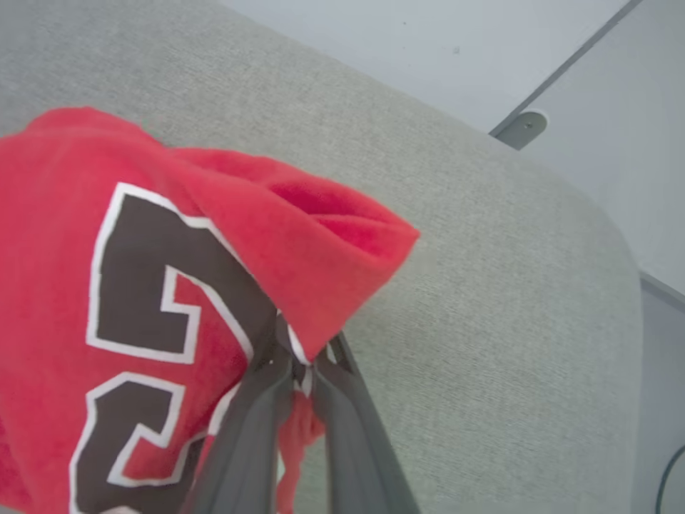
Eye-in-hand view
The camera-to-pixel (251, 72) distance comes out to 10.0 inches.
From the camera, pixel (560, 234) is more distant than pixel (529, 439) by 3.0 inches.
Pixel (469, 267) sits 9.7 inches from the camera.
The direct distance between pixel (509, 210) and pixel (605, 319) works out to 4.3 inches.
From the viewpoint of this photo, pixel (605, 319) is 11.0 inches away.
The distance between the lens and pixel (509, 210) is 11.2 inches.
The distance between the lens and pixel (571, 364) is 9.9 inches.
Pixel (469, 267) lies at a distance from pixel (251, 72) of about 8.0 inches.
